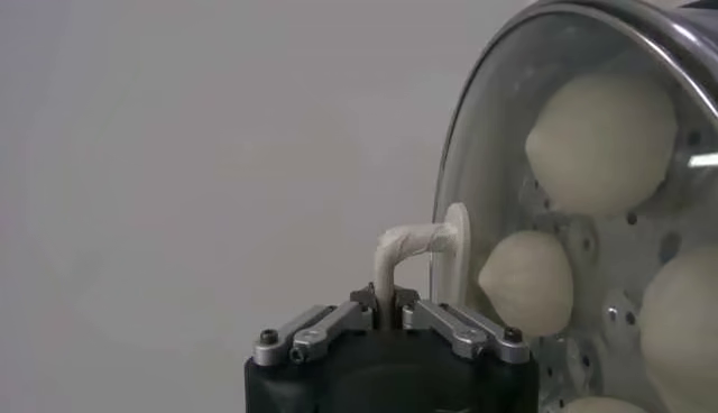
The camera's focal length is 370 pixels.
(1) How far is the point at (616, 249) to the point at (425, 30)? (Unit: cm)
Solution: 34.6 cm
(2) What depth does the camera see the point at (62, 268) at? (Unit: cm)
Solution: 45.4 cm
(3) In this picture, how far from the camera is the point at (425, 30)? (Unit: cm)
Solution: 45.1 cm
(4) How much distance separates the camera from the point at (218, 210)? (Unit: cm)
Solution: 44.8 cm
